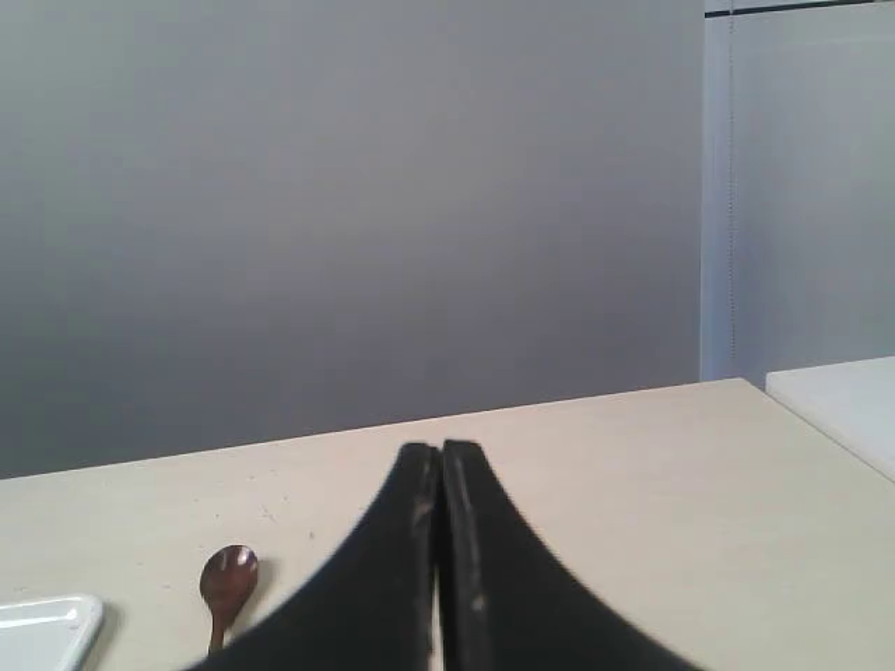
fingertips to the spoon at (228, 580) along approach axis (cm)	28
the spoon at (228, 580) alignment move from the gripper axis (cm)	14 left, 27 down
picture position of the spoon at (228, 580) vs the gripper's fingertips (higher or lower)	lower
